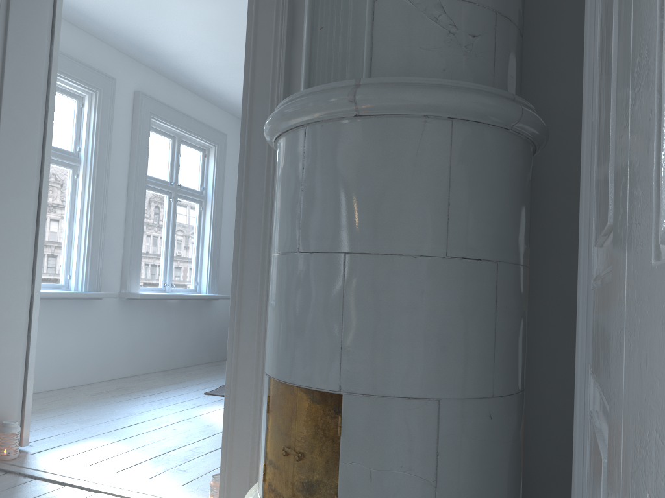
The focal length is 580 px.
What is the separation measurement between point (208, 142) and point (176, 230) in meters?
1.01

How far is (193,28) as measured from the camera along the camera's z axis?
441 centimetres

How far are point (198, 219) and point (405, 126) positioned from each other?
511 cm

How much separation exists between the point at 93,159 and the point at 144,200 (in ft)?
2.18

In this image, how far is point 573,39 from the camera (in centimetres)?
176

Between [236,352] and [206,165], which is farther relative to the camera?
[206,165]

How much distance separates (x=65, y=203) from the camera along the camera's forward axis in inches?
178

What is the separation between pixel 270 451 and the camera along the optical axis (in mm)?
1447

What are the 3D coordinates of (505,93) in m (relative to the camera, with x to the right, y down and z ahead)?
(0.40, -0.39, 1.34)

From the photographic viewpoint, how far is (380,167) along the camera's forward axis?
129 cm

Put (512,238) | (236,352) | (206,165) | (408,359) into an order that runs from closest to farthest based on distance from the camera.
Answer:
1. (408,359)
2. (512,238)
3. (236,352)
4. (206,165)

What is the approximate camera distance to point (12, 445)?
2632 mm

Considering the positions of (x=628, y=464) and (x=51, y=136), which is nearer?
(x=628, y=464)

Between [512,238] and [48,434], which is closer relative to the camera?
[512,238]

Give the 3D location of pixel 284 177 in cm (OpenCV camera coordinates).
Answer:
(-12, -21, 148)

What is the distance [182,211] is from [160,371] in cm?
163

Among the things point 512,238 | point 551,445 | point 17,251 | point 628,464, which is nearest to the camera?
point 628,464

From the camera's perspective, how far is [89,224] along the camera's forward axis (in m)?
4.58

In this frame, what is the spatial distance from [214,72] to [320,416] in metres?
4.64

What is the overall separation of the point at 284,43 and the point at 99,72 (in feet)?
10.3

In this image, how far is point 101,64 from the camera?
15.5ft

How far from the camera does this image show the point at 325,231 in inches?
52.7

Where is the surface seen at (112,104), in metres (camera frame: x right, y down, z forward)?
(-1.82, -1.28, 4.76)
